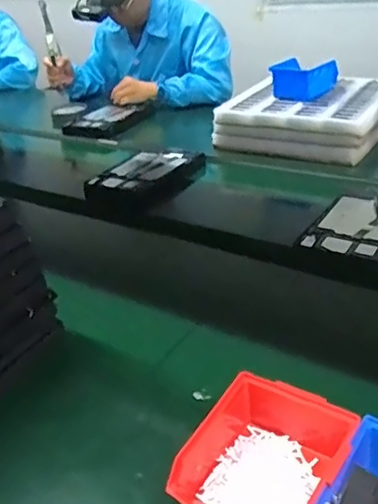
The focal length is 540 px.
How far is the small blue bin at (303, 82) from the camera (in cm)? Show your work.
Edges: (268, 70), (338, 73)
Real size ≈ 16.1 cm
Size in pixels = sqrt((338 - 268)^2 + (73 - 70)^2) = 70 px
Distance from the camera = focal length * real size / size in pixels = 540 * 16.1 / 70 = 124.2 cm
